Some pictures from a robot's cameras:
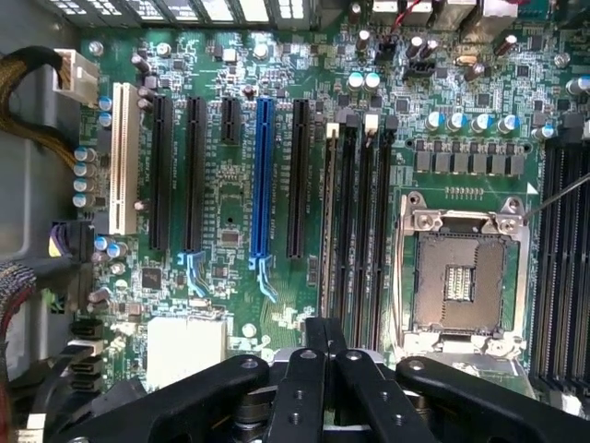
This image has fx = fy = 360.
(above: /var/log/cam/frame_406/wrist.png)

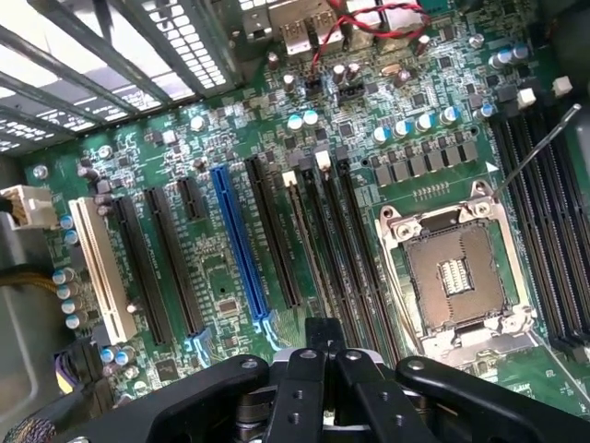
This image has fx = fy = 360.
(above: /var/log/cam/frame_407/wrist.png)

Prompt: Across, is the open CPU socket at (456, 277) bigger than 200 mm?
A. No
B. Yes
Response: A

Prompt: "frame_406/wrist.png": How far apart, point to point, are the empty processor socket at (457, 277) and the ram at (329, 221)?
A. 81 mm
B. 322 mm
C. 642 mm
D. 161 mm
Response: A

